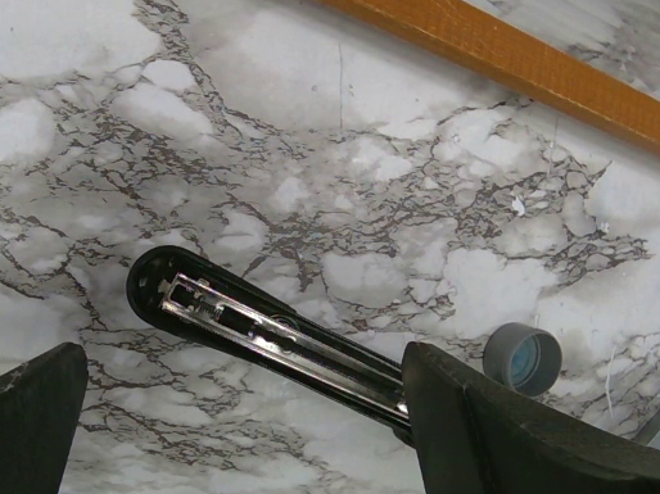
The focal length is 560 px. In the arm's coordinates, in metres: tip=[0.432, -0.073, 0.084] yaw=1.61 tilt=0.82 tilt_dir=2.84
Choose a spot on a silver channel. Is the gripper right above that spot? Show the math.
Silver channel: pixel (213, 300)
Going straight down, the gripper lands at: (200, 320)
Offset right in the image ~ 0.005 m
Offset up in the image ~ 0.008 m
Image right, in the arm's axes = (cos(yaw), sin(yaw)) = (cos(1.61), sin(1.61)) = (-0.039, 0.999)
Image up, in the arm's axes = (-sin(yaw), cos(yaw)) = (-0.999, -0.039)
Move = offset right * image right + offset up * image up = 0.005 * (-0.039, 0.999) + 0.008 * (-0.999, -0.039) = (-0.008, 0.005) m
Goal = tip + move = (0.432, -0.073) + (-0.008, 0.005) = (0.424, -0.068) m
Distance to move = sqrt((-0.008)**2 + 0.005**2) = 0.009 m
Lined up (within 0.02 m)? 0.009 < 0.02, so yes
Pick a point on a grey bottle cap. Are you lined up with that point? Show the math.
Grey bottle cap: pixel (523, 354)
Going straight down, the gripper lands at: (200, 320)
Offset right in the image ~ 0.148 m
Offset up in the image ~ -0.025 m
Image right, in the arm's axes = (cos(yaw), sin(yaw)) = (cos(1.61), sin(1.61)) = (-0.039, 0.999)
Image up, in the arm's axes = (-sin(yaw), cos(yaw)) = (-0.999, -0.039)
Move = offset right * image right + offset up * image up = 0.148 * (-0.039, 0.999) + (-0.025) * (-0.999, -0.039) = (0.019, 0.149) m
Goal = tip + move = (0.432, -0.073) + (0.019, 0.149) = (0.451, 0.076) m
Distance to move = sqrt(0.019**2 + 0.149**2) = 0.150 m
Lined up (within 0.02 m)? 0.150 >= 0.02, so no
